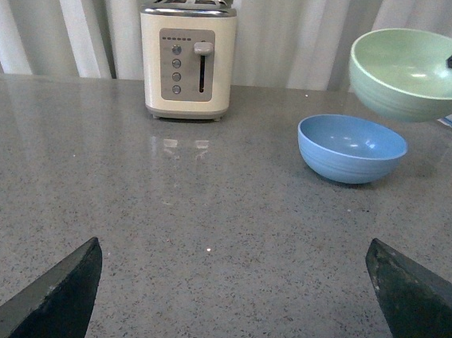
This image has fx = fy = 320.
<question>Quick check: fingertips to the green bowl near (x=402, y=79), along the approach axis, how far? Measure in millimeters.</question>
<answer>I'd say 341 millimeters.</answer>
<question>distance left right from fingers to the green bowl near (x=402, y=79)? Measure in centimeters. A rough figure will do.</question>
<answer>Estimate: 25 centimeters to the right.</answer>
